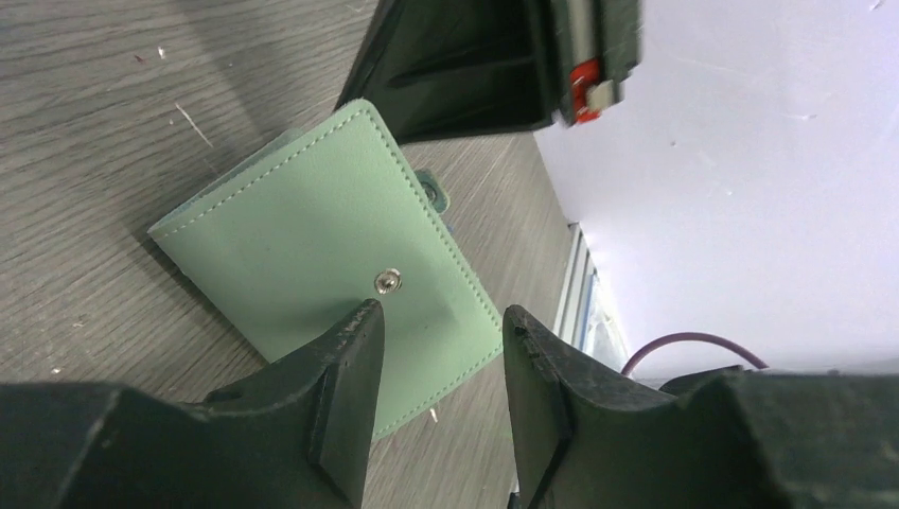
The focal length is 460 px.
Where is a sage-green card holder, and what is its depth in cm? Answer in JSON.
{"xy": [313, 232], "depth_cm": 13.2}
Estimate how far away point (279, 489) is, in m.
0.062
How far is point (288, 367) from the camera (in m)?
0.090
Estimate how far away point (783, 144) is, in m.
0.457
